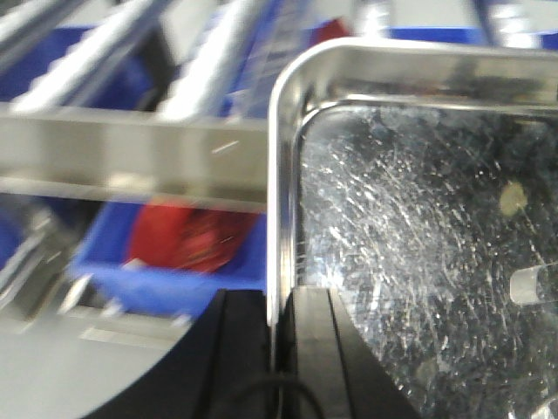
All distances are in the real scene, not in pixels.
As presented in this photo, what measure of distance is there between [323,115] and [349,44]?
31mm

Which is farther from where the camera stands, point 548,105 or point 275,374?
point 548,105

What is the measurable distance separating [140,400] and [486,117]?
0.186 metres

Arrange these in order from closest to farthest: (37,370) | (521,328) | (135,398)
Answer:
(135,398) → (521,328) → (37,370)

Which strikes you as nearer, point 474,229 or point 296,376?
point 296,376

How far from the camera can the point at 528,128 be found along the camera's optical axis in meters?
0.195

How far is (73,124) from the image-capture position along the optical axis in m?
0.392

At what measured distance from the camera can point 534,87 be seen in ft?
0.627

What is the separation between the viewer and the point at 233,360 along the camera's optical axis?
83mm

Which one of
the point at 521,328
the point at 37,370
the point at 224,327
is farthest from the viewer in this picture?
the point at 37,370

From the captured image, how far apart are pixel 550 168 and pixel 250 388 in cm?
17.5

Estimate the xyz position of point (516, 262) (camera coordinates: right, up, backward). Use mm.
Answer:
(98, -29, -172)

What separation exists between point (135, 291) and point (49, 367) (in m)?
0.284

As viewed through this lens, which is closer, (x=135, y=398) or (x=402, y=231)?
(x=135, y=398)

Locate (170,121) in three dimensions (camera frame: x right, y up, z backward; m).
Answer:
(-0.085, 0.059, -0.372)

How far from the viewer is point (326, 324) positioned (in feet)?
0.302

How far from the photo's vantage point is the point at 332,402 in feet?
0.228

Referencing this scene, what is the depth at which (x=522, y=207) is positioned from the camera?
0.183 metres

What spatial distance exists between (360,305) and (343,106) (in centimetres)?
8.6

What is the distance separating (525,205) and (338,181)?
8.2 centimetres

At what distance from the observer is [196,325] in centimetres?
9.1

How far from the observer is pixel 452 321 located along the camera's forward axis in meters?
0.156

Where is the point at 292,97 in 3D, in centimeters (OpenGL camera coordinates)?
(1.0, 3.9, -18.2)
